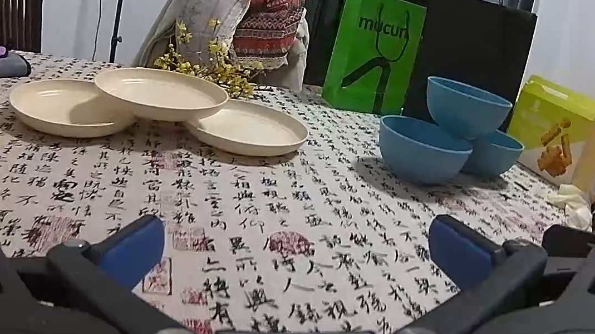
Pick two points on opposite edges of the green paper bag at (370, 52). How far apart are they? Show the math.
Actual size ~ 19.6 cm
Opposite edges: (334, 44), (414, 63)
Size in the image = sqrt((414 - 334)**2 + (63 - 44)**2) = 82 px
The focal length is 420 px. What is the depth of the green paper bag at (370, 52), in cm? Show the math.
Depth = focal length * actual size / size in the image = 420 * 19.6 / 82 = 100.4 cm
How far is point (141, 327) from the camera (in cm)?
6.1
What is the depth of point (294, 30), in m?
1.47
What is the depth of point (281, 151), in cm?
57.2
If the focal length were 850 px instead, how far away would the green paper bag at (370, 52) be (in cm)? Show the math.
Depth = focal length * actual size / size in the image = 850 * 19.6 / 82 = 203.2 cm
